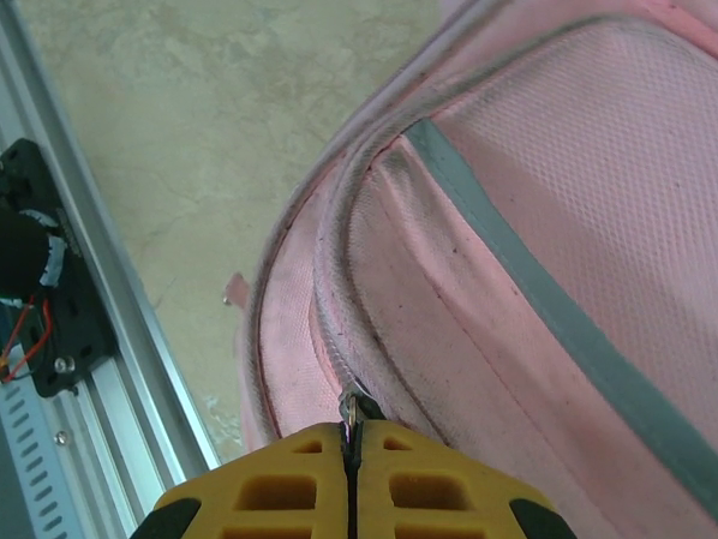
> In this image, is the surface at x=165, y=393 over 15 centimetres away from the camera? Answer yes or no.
Yes
